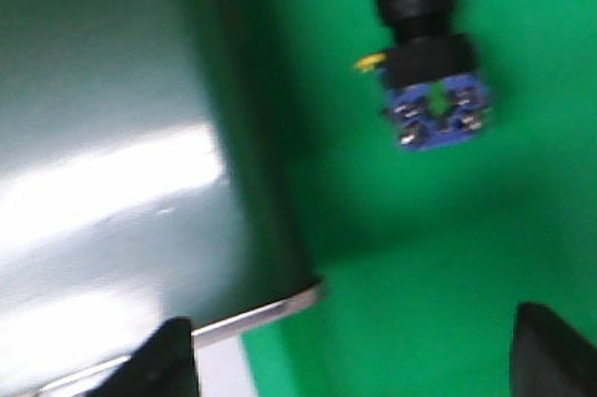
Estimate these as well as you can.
gripper lateral delta to the green tray at [590, 321]: 89 mm right
the button at [424, 44] relative offset (hand frame): 21 mm right, 24 mm up, 147 mm forward
approach-axis distance from fingertips to the green tray at [590, 321]: 145 mm
